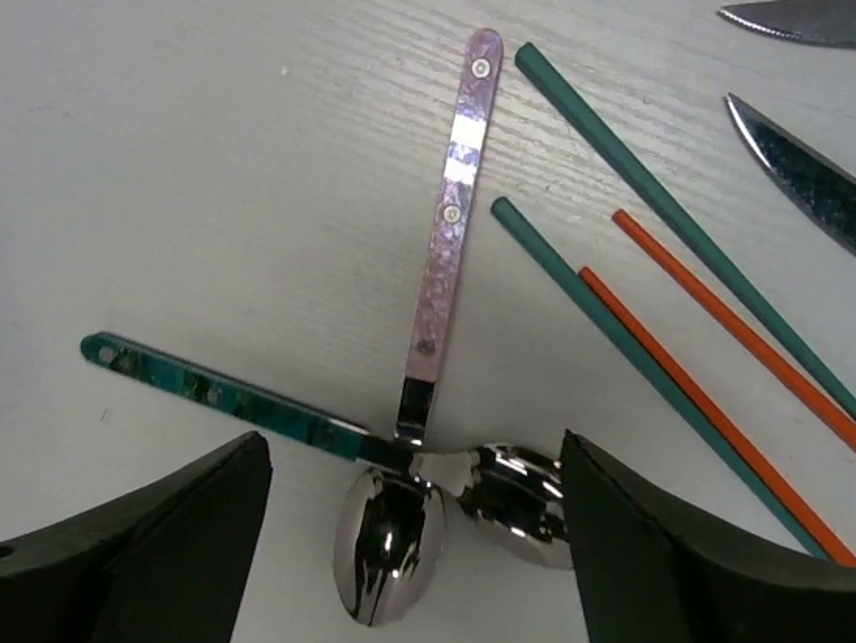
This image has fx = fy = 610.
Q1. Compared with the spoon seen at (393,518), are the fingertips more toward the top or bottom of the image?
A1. top

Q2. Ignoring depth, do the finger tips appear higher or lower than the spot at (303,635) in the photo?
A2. higher

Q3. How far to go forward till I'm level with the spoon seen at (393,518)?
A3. 0.7 inches

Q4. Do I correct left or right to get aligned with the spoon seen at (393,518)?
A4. left

